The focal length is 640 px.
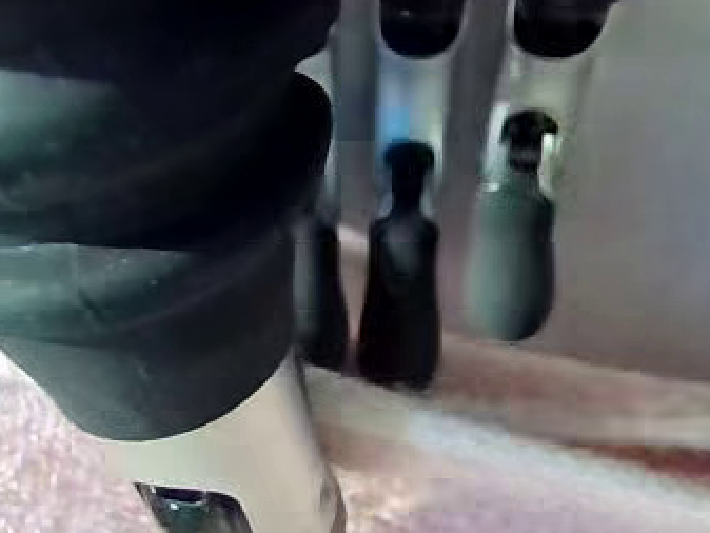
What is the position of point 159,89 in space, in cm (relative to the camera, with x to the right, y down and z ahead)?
(-1.8, -1.6, 5.7)

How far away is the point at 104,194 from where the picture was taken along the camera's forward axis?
66mm

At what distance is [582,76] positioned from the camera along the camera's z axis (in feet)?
0.431

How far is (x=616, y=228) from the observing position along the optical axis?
152mm

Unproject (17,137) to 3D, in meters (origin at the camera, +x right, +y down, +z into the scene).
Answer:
(-0.032, -0.012, 0.059)

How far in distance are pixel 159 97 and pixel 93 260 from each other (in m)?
0.021

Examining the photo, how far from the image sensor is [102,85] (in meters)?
0.055

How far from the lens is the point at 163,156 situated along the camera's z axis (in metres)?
0.064

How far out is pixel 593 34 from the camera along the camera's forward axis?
0.389ft

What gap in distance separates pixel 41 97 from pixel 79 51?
1.0cm

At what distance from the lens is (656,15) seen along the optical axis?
14.6cm

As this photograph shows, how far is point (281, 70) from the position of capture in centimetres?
6.7

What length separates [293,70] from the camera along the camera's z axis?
0.231 feet

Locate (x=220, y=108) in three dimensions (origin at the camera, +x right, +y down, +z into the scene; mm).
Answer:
(-14, -16, 64)
